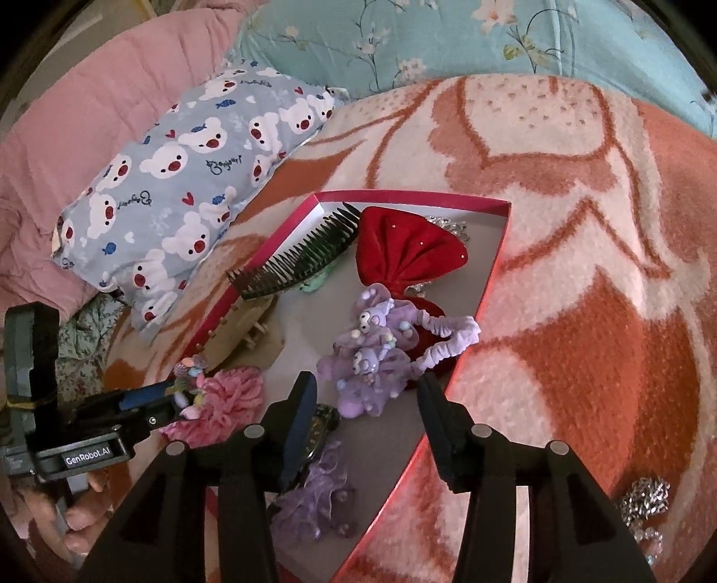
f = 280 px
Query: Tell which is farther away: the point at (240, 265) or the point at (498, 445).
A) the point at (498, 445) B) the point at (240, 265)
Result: B
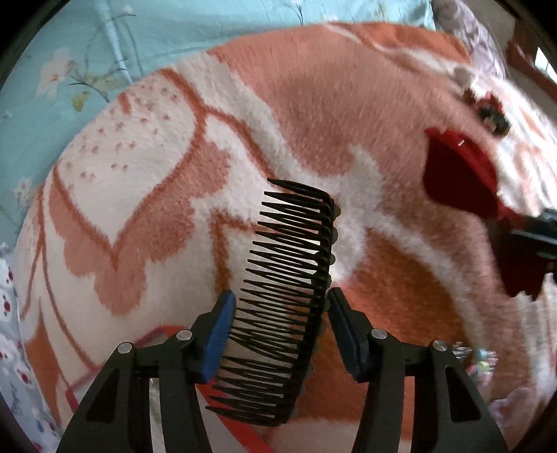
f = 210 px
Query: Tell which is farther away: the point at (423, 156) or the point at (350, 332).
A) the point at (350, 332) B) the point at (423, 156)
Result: B
